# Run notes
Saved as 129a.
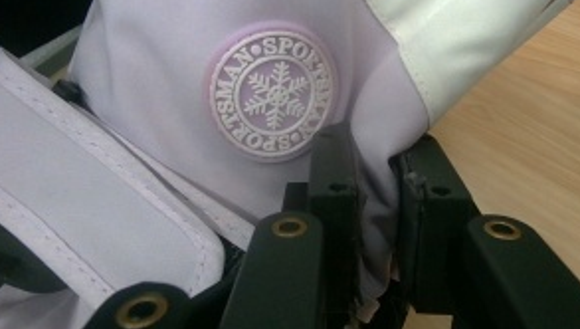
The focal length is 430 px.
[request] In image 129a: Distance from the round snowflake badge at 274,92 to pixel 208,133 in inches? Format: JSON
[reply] {"value_in": 0.7}
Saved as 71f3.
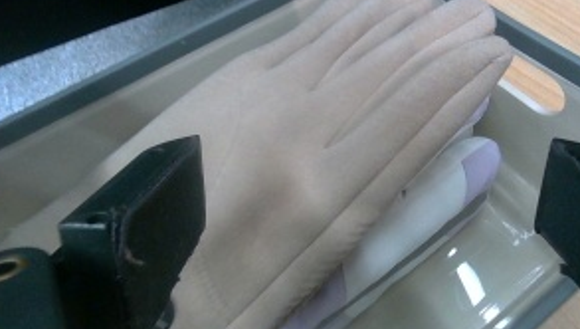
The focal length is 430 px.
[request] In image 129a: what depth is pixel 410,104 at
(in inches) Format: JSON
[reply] {"value_in": 3.5}
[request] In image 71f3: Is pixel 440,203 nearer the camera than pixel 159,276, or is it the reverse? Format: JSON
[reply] {"value": "pixel 159,276"}
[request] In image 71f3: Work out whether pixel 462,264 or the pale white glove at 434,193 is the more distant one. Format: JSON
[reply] {"value": "pixel 462,264"}
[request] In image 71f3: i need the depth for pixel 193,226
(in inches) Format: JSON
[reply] {"value_in": 3.6}
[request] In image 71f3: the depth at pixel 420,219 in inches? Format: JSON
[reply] {"value_in": 6.7}
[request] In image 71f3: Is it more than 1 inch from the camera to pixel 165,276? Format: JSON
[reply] {"value": true}
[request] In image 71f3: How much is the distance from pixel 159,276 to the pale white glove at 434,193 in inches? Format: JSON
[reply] {"value_in": 5.0}
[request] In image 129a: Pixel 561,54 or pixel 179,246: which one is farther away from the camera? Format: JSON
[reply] {"value": "pixel 561,54"}
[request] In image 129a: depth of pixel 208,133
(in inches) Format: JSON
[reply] {"value_in": 3.7}
